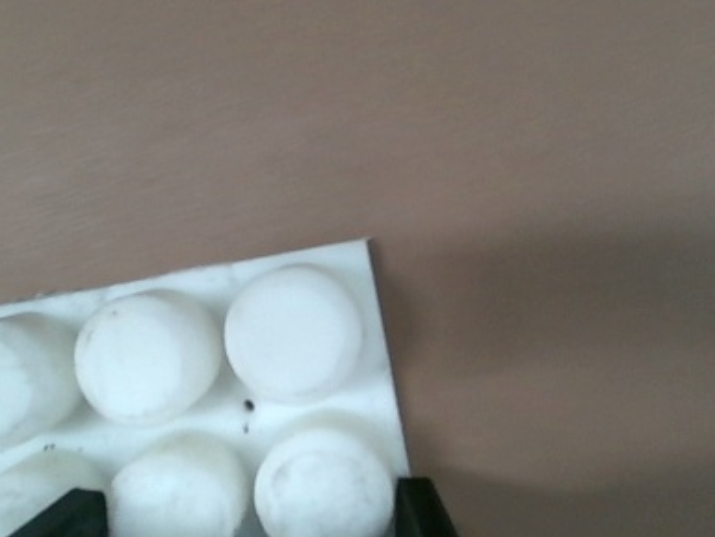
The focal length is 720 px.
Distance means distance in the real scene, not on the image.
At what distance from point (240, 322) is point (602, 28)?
94 millimetres

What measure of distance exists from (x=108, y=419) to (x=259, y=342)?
0.043 meters

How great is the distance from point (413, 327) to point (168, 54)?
0.264 feet

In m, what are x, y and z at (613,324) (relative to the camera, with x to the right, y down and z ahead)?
(0.052, 0.011, 0.151)

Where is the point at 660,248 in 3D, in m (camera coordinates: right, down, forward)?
(0.061, -0.004, 0.150)

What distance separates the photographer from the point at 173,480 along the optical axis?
0.466 ft

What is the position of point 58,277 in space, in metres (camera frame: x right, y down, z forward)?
(-0.068, 0.002, 0.159)

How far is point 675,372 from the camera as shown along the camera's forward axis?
0.150 m

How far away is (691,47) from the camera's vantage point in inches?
5.82

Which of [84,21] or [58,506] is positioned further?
[84,21]

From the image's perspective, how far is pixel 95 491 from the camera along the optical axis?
0.474 feet

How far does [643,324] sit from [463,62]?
6.5 cm

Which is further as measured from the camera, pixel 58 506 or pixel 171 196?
pixel 171 196

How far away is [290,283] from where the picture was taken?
0.136m

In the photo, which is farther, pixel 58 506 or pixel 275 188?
pixel 275 188

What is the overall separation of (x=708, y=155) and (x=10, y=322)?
14.5 centimetres

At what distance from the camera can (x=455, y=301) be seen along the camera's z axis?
15.3 centimetres

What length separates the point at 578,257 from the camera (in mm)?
151

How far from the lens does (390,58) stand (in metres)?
0.152

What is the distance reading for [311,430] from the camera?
5.60 inches

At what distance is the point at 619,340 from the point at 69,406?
115mm
